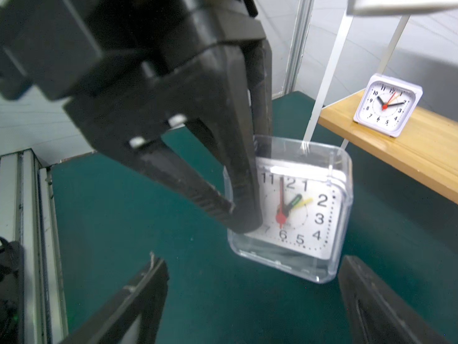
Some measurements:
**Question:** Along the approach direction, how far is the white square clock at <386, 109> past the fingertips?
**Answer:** That'd be 8.0 in.

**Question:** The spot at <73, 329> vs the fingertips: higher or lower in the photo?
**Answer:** In the photo, the spot at <73, 329> appears lower than the fingertips.

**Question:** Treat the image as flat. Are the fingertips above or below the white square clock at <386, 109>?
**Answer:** The fingertips appear below the white square clock at <386, 109> in the image.

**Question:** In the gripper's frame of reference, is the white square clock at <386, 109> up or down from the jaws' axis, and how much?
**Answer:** 0.5 in up relative to the gripper axis.

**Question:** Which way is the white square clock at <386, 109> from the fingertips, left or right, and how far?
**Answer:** Approximately 6.7 in right.

